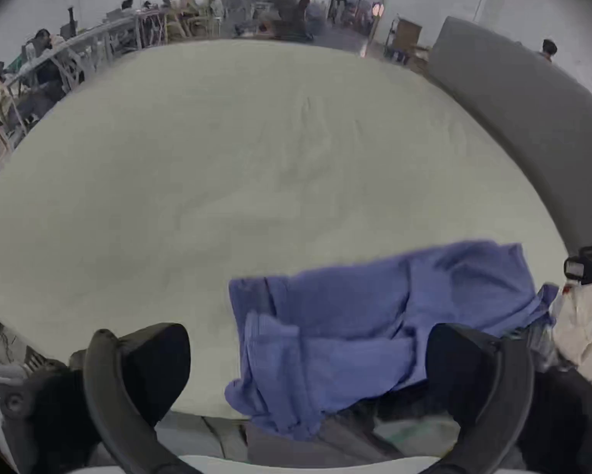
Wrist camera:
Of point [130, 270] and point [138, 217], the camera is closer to point [130, 270].
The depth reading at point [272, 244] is 26.8 cm.
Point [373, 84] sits 66.1 cm from the camera.
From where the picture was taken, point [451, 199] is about 36.3 cm away.
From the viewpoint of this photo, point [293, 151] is 36.3 cm away.
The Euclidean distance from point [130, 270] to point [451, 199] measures 55.1 cm.
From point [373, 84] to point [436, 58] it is 81.2 cm.
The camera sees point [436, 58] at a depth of 86.1 cm.
